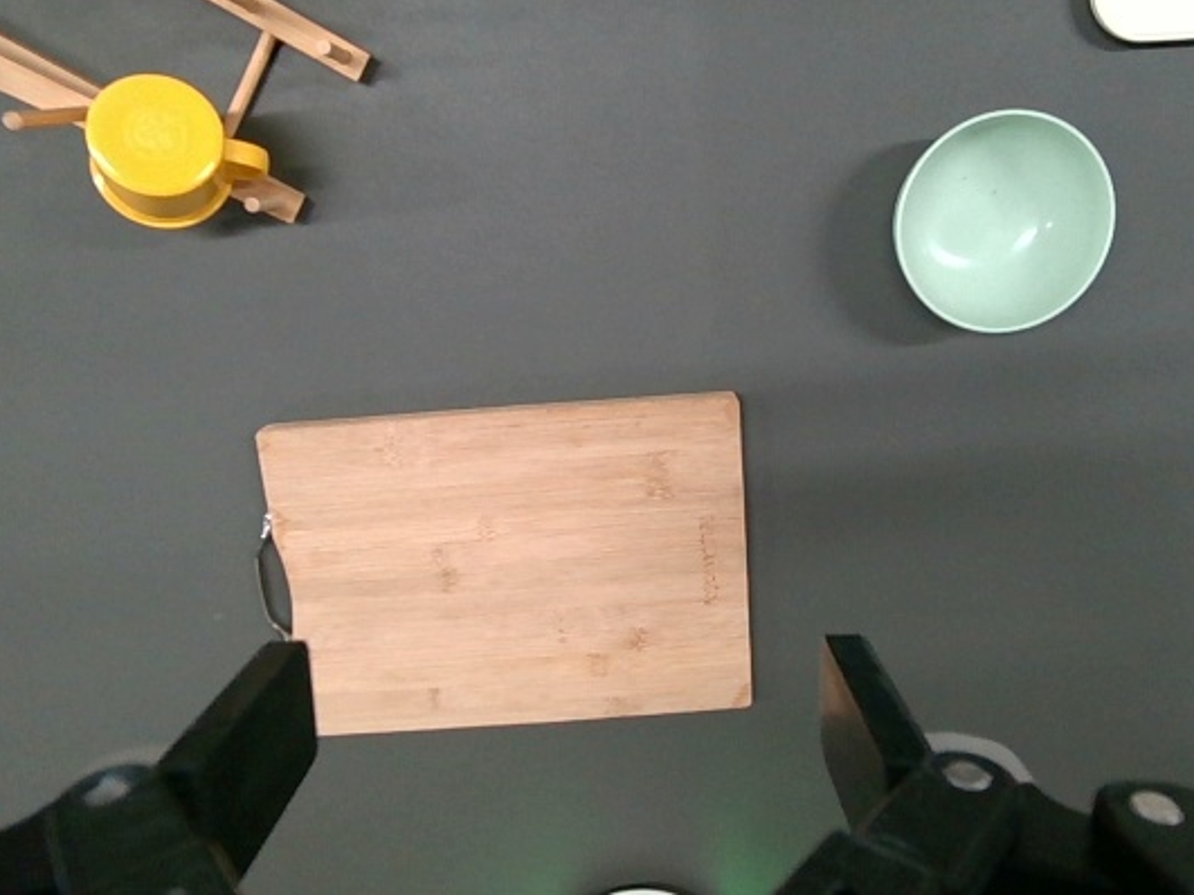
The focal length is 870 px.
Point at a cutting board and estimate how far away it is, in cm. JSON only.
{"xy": [536, 563], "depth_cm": 61.4}
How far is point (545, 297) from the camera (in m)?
0.59
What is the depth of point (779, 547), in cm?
62.6
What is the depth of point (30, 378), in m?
0.59
